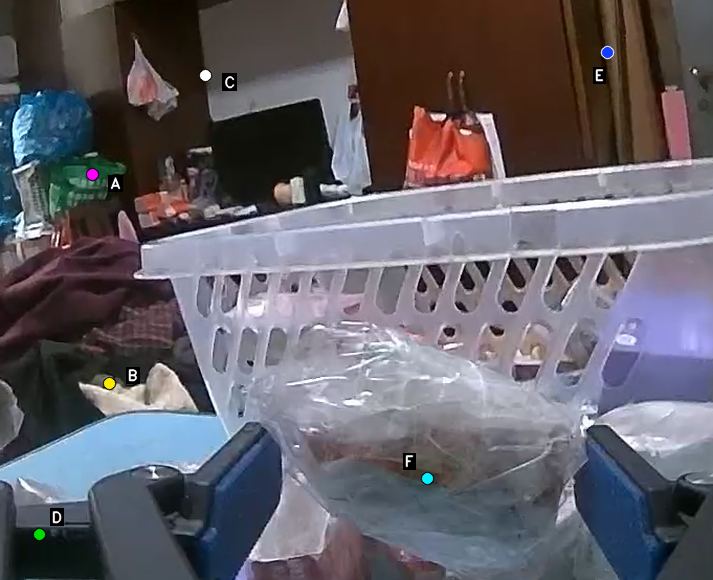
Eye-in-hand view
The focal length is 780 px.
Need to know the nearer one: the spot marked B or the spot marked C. the spot marked B
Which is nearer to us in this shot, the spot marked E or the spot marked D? the spot marked D
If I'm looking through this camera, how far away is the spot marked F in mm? ~125 millimeters
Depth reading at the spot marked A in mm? ~3193 millimeters
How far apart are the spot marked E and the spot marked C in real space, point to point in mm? ~1898 millimeters
